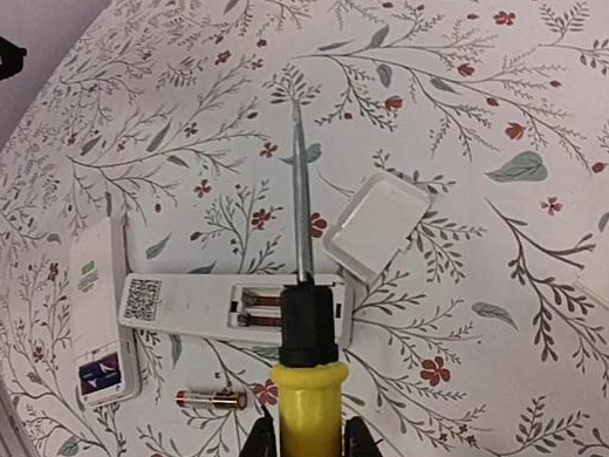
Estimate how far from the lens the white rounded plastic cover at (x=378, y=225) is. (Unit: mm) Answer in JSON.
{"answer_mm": 211}

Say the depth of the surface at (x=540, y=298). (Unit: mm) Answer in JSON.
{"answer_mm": 165}

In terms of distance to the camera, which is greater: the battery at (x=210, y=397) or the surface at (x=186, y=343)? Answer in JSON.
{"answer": "surface at (x=186, y=343)"}

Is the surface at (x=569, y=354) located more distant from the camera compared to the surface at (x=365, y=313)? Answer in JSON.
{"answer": false}

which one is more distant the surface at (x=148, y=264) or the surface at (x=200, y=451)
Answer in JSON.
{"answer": "surface at (x=148, y=264)"}

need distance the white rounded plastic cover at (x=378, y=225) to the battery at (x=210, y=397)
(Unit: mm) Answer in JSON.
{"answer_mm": 131}

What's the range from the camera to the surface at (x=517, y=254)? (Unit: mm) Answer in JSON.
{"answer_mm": 177}

